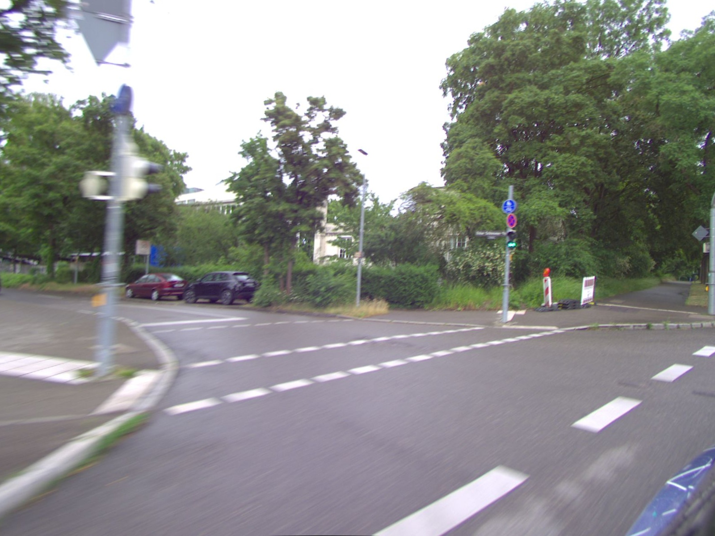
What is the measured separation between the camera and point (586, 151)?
68.0ft

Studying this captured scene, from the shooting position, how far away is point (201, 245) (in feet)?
96.8

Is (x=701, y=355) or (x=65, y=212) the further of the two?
(x=65, y=212)

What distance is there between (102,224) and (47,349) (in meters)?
22.7

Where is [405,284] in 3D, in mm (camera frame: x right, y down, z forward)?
(1930, 662, 18507)

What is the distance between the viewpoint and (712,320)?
45.7ft

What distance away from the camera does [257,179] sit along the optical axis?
17622 mm

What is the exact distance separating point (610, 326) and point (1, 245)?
189 ft

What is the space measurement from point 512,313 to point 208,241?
26.0 metres

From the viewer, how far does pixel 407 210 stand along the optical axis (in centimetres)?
1924

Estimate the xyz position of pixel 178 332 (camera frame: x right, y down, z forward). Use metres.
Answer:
(-3.97, 1.37, 9.58)

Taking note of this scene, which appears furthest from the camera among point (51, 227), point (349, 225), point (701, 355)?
point (51, 227)

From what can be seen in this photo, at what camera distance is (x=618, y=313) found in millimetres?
15451

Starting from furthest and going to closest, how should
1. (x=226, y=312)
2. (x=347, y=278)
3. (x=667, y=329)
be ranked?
(x=347, y=278), (x=226, y=312), (x=667, y=329)

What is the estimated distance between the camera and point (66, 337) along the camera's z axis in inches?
296

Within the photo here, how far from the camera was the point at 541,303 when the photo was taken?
1697 centimetres

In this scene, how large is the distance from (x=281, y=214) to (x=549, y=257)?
12187 millimetres

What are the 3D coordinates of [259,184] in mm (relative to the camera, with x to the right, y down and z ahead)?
(-4183, -3419, 18602)

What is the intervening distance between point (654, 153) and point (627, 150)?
1581mm

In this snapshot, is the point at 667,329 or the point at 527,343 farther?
the point at 667,329

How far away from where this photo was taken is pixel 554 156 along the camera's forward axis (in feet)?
71.3

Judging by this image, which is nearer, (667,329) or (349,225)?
(667,329)

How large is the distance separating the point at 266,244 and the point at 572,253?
13716mm
